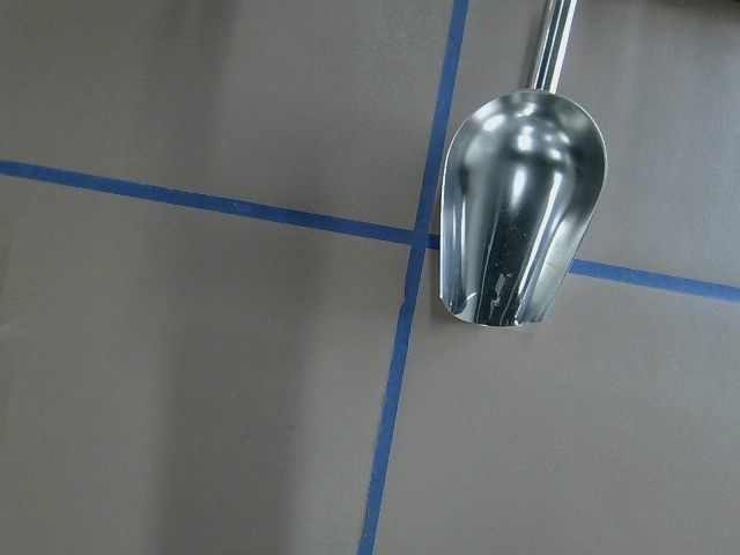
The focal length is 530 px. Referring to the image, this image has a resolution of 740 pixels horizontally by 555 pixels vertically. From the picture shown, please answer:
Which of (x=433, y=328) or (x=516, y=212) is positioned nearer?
(x=516, y=212)

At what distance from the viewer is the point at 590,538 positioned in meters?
0.36

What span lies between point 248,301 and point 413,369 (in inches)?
4.71

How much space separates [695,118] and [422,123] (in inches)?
7.38

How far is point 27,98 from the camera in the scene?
357 millimetres

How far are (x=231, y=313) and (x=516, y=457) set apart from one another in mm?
214

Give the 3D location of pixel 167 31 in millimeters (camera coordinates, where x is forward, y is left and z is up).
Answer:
(360, 138, 164)

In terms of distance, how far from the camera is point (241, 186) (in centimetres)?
35.9

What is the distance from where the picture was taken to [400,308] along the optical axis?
1.179 ft

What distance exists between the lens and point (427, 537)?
0.36 metres

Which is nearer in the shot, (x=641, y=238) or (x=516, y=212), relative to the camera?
(x=516, y=212)

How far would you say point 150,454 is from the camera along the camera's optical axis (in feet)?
1.16

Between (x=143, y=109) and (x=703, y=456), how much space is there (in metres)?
0.45

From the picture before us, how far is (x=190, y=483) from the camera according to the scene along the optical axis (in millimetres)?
355

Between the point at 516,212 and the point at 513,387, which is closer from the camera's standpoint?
the point at 516,212

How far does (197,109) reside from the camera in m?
0.36

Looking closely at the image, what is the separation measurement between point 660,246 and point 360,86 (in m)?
0.23

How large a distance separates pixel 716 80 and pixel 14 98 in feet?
1.56

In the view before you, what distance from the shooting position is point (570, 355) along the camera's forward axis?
0.36m

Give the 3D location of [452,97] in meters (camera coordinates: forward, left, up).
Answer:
(0.363, -0.055, 0.121)

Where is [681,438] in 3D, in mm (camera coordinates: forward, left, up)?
(362, -210, -111)
